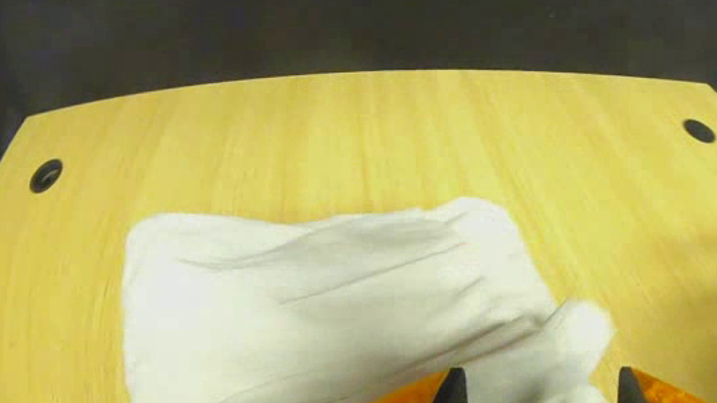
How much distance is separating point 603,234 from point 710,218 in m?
0.149

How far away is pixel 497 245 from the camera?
0.331 metres

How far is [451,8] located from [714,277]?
0.443m

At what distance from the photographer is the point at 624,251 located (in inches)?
12.80

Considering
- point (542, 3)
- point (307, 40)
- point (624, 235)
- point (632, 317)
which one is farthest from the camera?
point (307, 40)

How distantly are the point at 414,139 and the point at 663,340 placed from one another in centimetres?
32.9

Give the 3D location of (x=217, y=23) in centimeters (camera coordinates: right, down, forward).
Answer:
(-19.2, -22.7, 45.9)

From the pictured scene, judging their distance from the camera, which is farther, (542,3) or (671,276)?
(542,3)

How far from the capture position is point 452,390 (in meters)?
0.127

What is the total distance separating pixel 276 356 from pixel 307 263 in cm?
8.7

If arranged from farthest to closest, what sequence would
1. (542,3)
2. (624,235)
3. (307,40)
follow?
(307,40) → (542,3) → (624,235)

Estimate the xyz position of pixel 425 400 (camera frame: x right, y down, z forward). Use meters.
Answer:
(0.016, 0.071, 0.122)

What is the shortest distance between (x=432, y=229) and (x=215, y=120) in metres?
0.308

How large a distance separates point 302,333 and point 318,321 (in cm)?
1.6

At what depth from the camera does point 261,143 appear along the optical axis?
1.488ft

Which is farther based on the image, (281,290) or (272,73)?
(272,73)

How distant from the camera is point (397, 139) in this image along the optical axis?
44.4 cm

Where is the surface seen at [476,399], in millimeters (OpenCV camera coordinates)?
(65, 147, 243)

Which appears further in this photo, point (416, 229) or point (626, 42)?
point (626, 42)

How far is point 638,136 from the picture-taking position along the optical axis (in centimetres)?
43.2

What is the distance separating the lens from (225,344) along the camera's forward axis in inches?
11.29

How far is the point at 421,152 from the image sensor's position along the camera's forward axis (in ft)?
1.403

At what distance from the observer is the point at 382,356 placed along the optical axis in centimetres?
27.4
